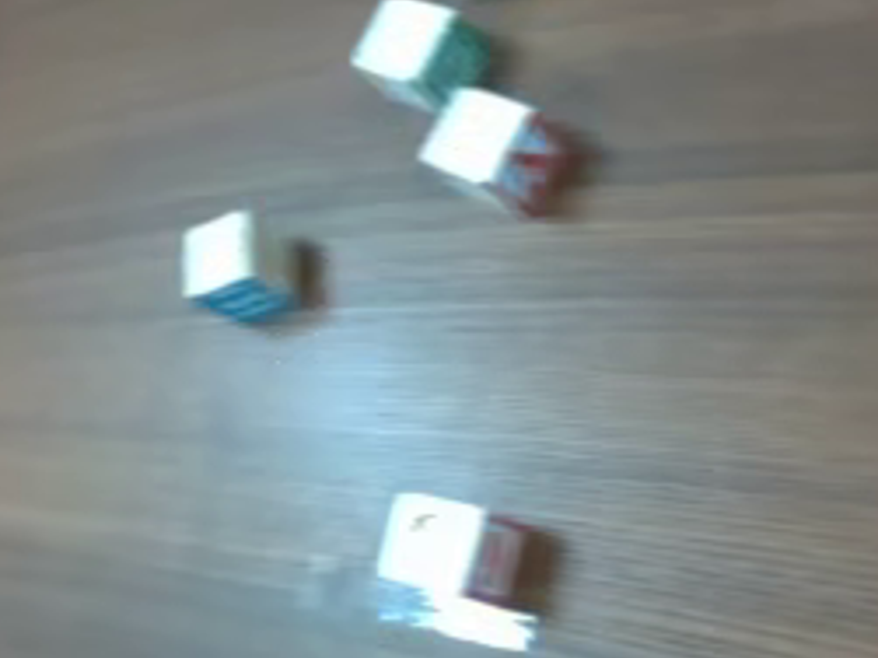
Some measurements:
Estimate depth: the outline-printed cube @ (421, 54).
Answer: about 41.3 centimetres
Before I do anything, I need to know how wide the outline-printed cube @ (421, 54) is.
Answer: about 4.5 centimetres
